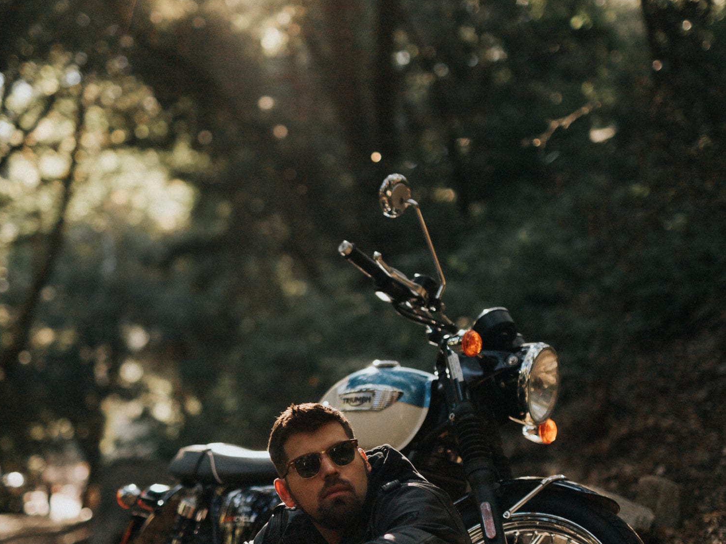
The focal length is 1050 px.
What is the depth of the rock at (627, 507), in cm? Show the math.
Opposite edges: (593, 486), (644, 534)
Physical size ~ 34.7 cm
Apparent size = sqrt((644 - 593)**2 + (534 - 486)**2) = 70 px
Distance = focal length * physical size / apparent size = 1050 * 34.7 / 70 = 520.5 cm
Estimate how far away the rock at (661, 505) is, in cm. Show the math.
Opposite edges: (659, 476), (659, 528)
Physical size ~ 28.2 cm
Apparent size = 528 - 476 = 52 px
Distance = focal length * physical size / apparent size = 1050 * 28.2 / 52 = 569.4 cm
